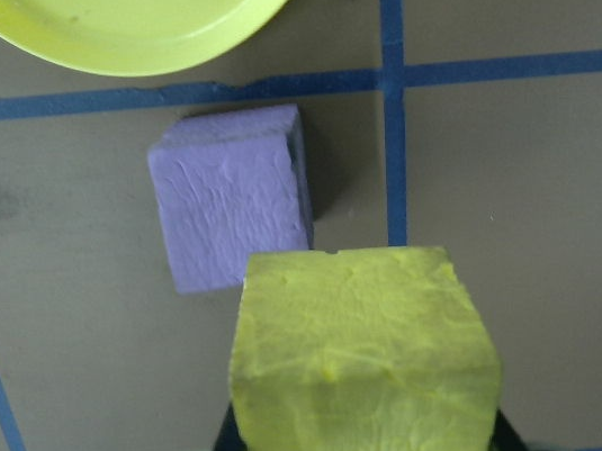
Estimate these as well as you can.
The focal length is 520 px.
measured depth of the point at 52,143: 0.26 m
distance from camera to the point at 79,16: 0.23 m
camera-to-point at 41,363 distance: 0.30 m
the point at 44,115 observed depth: 0.25 m
